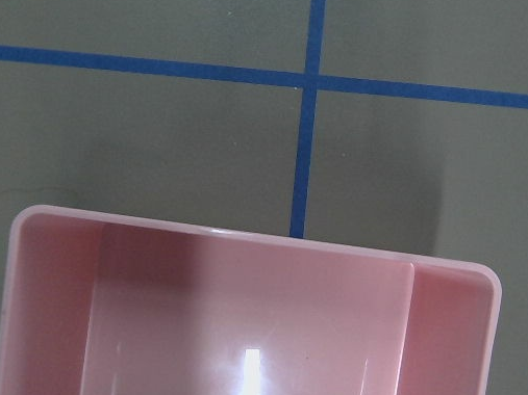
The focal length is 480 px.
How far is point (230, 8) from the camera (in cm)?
33.0
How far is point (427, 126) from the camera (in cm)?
33.8
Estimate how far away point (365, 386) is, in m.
0.342
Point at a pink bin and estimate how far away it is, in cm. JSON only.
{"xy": [162, 344], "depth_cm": 33.7}
